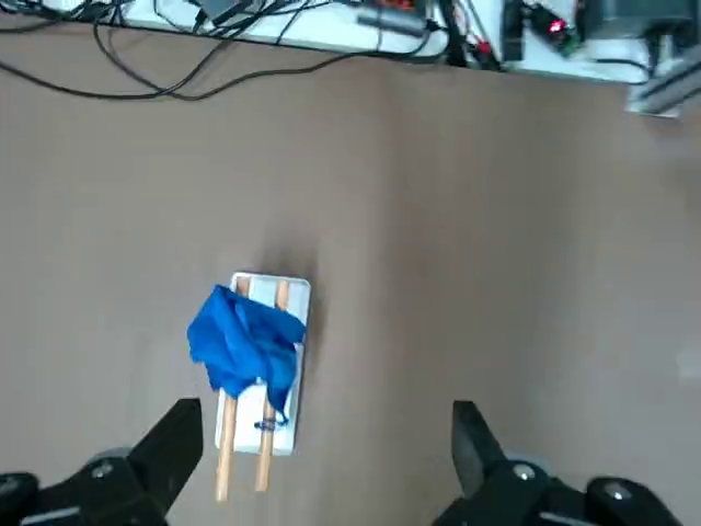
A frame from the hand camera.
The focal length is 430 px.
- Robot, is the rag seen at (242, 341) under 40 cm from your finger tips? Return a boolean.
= true
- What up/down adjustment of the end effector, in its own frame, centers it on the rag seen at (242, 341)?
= 5.0 cm down
